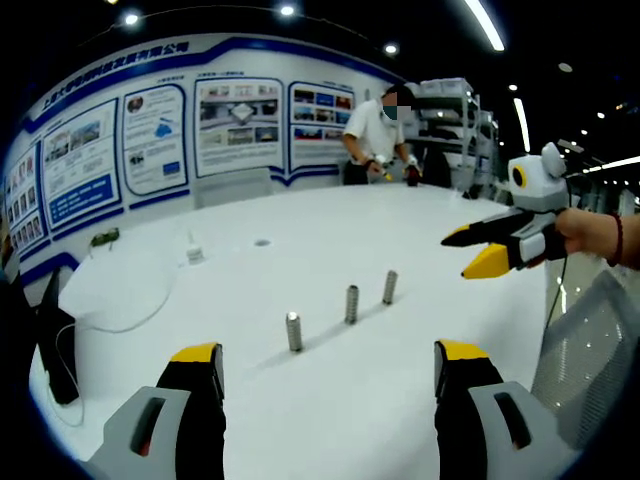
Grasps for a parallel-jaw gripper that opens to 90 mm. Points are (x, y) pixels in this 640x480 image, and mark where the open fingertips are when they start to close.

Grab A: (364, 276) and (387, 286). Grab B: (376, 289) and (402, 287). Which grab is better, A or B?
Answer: B

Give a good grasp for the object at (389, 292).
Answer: [[377, 283], [401, 294]]

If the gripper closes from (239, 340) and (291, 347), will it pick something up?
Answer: No

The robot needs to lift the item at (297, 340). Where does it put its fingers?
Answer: [[279, 350], [307, 321]]

